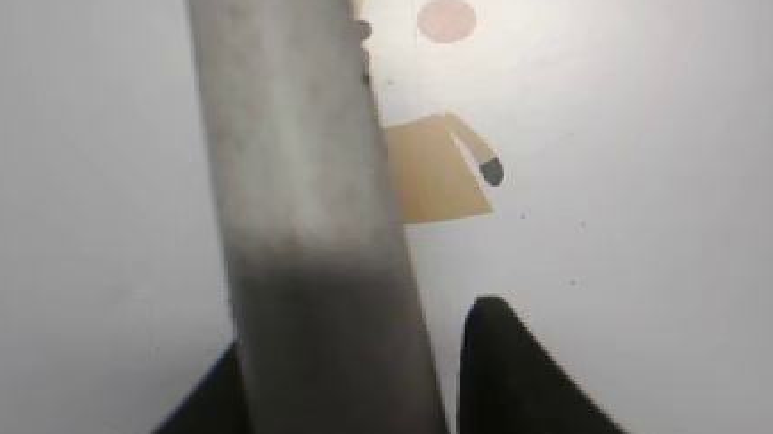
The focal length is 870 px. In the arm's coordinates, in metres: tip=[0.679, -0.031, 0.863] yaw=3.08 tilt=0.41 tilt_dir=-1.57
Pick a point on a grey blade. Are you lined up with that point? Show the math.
Grey blade: at (298, 184)
Spot straight below the gripper: (383, 369)
Error right in the image ≈ -0.008 m
Error up in the image ≈ 0.026 m
Image right, in the arm's axes = (cos(yaw), sin(yaw)) = (cos(3.08), sin(3.08)) = (-0.998, 0.062)
Image up, in the arm's axes = (-sin(yaw), cos(yaw)) = (-0.062, -0.998)
Move = error right × image right + error up × image up = -0.008 × (-0.998, 0.062) + 0.026 × (-0.062, -0.998) = (0.006, -0.026) m
New position = tip + move = (0.679, -0.031) + (0.006, -0.026) = (0.685, -0.057) m
Length of the move = √(0.006² + (-0.026)²) = 0.027 m
Lined up (within 0.02 m)? 0.027 ≥ 0.02, so no
